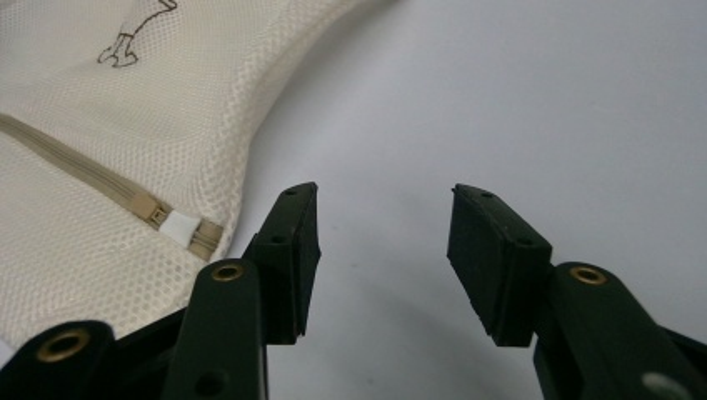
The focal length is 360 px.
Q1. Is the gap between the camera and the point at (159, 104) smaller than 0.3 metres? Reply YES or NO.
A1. YES

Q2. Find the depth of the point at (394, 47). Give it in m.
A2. That's 0.220 metres.

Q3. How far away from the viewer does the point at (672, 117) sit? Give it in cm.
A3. 16.3 centimetres or so.

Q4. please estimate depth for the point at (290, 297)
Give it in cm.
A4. 7.5 centimetres, roughly.

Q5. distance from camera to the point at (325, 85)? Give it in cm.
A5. It's about 21.0 centimetres away.

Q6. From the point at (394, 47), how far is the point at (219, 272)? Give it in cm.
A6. Approximately 19.1 centimetres.

